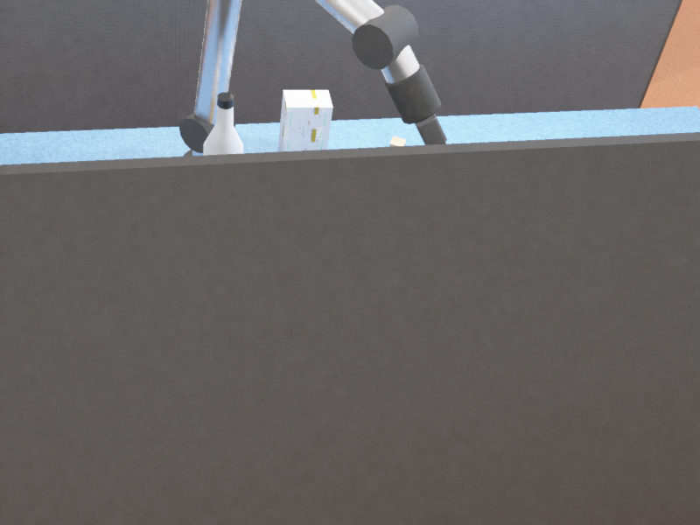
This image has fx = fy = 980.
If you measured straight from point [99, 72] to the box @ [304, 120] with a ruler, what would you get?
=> Roughly 2 ft in a straight line.
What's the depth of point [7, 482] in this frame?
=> I'd say 6 ft.
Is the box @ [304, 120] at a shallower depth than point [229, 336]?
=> no
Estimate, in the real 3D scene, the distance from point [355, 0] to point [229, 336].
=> approx 2 ft
